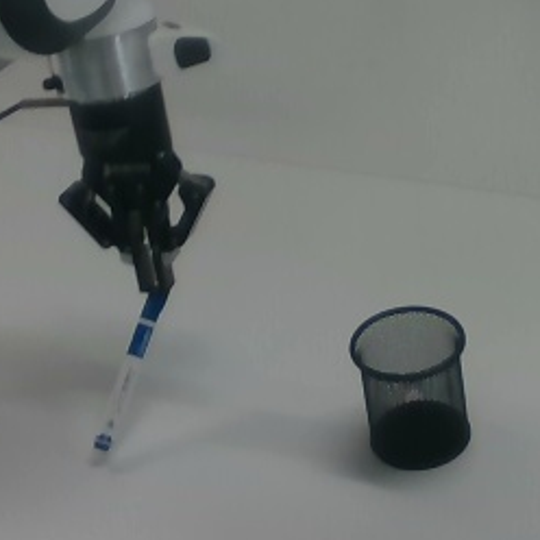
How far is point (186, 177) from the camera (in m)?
1.061
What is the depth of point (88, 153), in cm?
103.9
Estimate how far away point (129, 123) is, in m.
1.022
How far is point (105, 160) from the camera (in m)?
1.033
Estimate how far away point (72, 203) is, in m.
1.088
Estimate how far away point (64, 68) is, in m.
1.001
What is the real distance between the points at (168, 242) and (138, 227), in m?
0.036
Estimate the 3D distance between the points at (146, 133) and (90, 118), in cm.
4.5
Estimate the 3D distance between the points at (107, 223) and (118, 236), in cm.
2.6
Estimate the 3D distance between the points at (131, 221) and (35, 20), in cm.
23.8
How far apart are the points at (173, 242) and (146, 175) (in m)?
0.061
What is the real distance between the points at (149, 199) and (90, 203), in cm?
6.2
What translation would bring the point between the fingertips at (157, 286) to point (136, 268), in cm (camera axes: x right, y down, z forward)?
-1.6, -1.5, -1.6
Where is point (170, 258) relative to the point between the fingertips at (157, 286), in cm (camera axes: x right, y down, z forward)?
1.4, -2.4, -2.1
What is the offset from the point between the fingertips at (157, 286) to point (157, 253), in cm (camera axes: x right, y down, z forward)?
0.4, -2.8, -2.5
